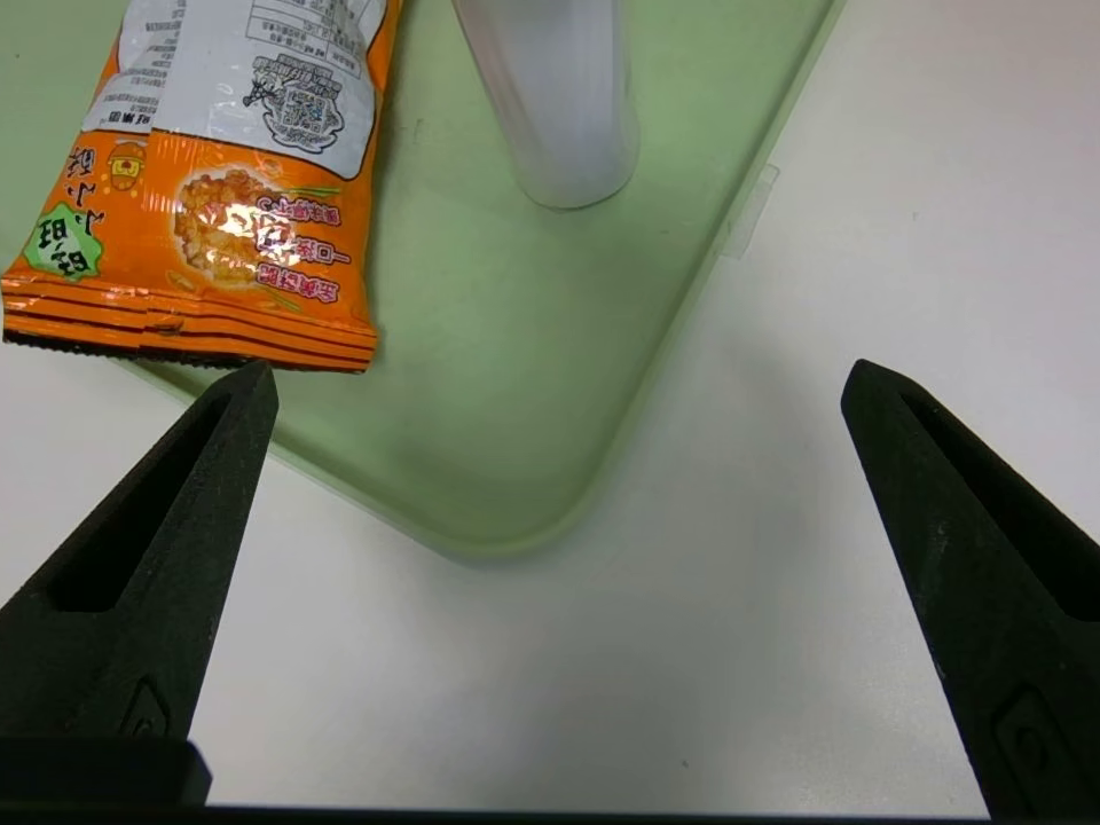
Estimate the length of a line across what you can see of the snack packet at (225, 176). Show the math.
True size ≈ 8.5 cm
Edge pixels: (63, 165), (372, 187)
Size in the image = √((372 - 63)² + (187 - 165)²) = 310 px
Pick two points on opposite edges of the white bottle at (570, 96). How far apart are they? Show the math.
True size ≈ 3.3 cm
Edge pixels: (494, 106), (628, 89)
Size in the image = √((628 - 494)² + (106 - 89)²) = 135 px
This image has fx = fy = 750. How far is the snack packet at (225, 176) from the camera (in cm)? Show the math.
Depth = focal length × true size / size in the image = 750 × 8.5 / 310 = 20.6 cm
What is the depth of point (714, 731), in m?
0.18
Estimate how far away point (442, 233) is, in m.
0.23
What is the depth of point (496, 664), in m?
0.20
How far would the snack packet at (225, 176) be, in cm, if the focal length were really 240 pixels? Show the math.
Depth = focal length × true size / size in the image = 240 × 8.5 / 310 = 6.6 cm
